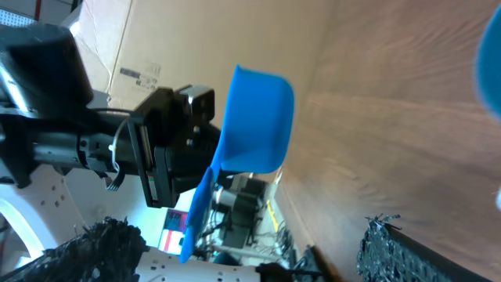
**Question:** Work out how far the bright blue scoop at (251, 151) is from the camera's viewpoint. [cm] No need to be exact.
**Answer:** 18 cm or so.

